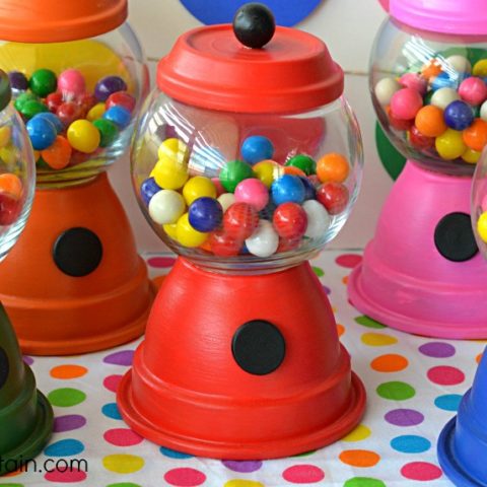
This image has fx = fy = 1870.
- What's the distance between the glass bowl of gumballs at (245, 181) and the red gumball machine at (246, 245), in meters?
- about 0.03 m
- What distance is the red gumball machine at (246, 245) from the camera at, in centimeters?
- about 86 cm
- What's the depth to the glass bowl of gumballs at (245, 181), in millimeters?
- about 847 mm
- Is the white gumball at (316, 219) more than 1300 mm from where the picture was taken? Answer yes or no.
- no
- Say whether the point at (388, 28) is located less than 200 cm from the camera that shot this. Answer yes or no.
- yes
